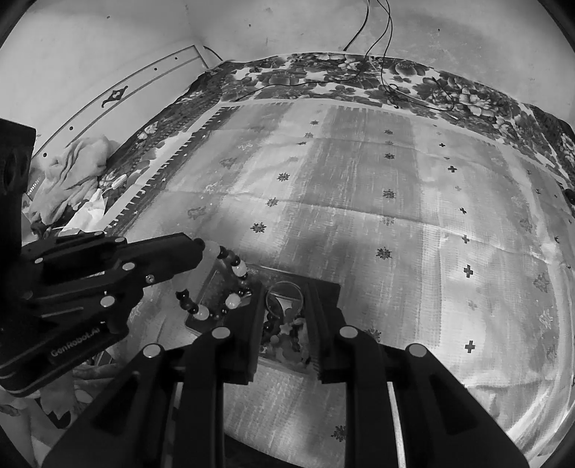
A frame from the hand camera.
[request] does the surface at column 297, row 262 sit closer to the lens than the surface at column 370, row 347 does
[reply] No.
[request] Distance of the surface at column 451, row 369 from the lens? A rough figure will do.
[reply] 7 inches.
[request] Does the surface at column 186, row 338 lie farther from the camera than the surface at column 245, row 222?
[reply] No.
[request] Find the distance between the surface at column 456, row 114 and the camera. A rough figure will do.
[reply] 21 inches.
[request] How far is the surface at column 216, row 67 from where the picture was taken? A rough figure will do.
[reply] 36 inches.
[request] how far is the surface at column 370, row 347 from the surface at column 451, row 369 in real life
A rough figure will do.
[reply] 9 inches.
